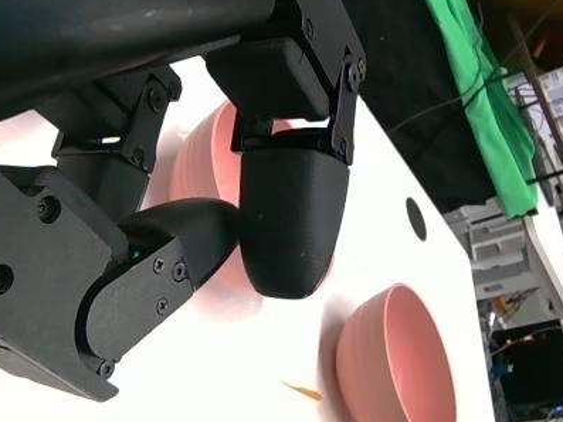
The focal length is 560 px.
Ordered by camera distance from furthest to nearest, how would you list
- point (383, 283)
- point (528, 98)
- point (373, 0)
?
point (528, 98) → point (373, 0) → point (383, 283)

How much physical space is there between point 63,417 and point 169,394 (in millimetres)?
59

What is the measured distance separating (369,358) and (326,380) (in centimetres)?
4.0

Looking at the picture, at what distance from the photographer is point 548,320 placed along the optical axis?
2.934 meters

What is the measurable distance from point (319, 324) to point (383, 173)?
0.936 ft

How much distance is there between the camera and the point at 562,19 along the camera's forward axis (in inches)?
40.05

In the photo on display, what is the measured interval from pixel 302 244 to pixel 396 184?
561 mm

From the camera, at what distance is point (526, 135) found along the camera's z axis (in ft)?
3.814

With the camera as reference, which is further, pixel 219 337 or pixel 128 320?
pixel 219 337

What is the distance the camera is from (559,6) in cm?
100.8

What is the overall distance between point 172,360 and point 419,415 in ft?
0.793

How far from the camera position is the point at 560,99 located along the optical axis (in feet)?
3.265

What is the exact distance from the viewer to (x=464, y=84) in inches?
36.06

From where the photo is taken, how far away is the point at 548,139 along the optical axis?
1303mm

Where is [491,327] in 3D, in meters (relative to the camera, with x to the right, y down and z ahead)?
(1.038, 0.576, 2.819)

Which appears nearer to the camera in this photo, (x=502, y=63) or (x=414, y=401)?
(x=414, y=401)

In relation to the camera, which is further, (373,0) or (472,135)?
(472,135)

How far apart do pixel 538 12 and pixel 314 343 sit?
3.047 feet

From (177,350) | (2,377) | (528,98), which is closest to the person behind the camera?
(2,377)

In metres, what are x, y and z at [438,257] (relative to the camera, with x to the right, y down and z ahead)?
(0.204, 0.059, 0.736)

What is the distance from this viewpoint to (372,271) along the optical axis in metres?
0.531

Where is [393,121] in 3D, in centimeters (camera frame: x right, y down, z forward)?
(19.5, -15.8, 97.2)

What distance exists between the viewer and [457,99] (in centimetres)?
94.0
